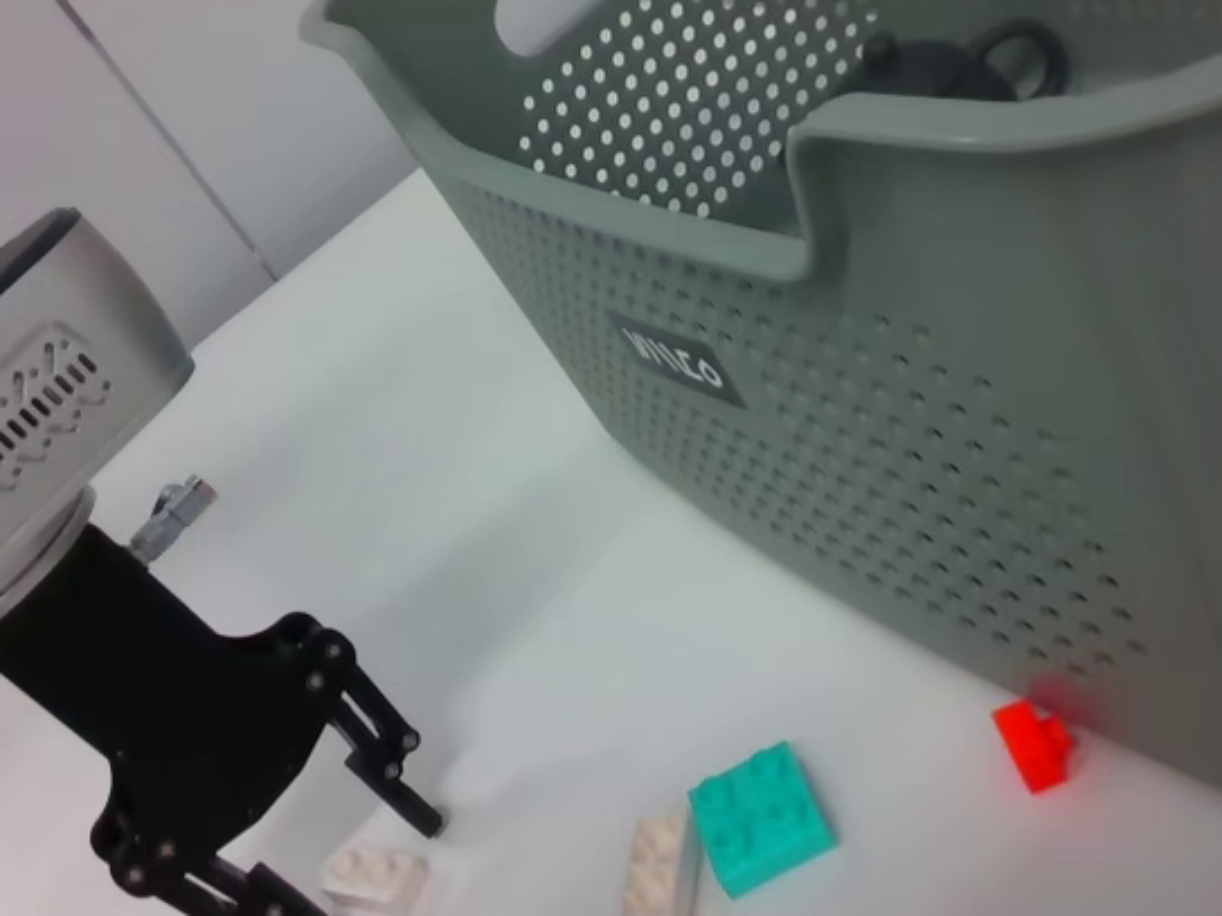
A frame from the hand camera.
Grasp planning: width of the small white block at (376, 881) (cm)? Roughly 2 cm.
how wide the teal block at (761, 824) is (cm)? That'd be about 3 cm.
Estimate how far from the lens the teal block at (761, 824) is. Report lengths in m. Estimated at 0.36 m.
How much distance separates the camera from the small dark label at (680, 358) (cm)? It's 36 cm away.
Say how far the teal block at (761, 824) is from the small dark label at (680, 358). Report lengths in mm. That's roughly 124 mm.
